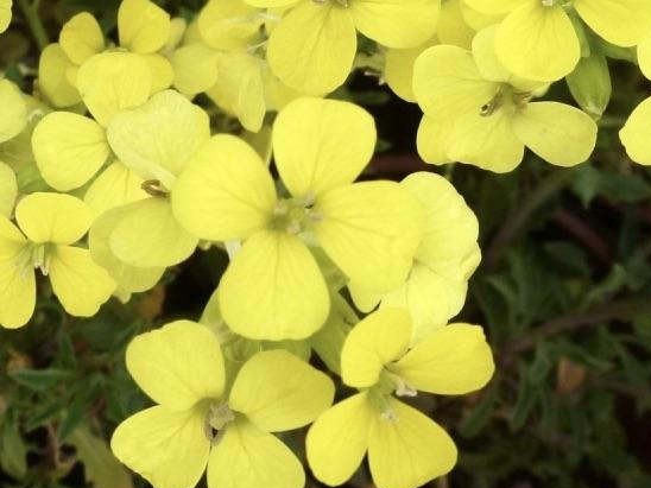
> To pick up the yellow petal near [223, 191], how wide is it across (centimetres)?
1
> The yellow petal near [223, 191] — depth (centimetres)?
17
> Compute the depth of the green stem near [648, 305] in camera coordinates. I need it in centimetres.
25
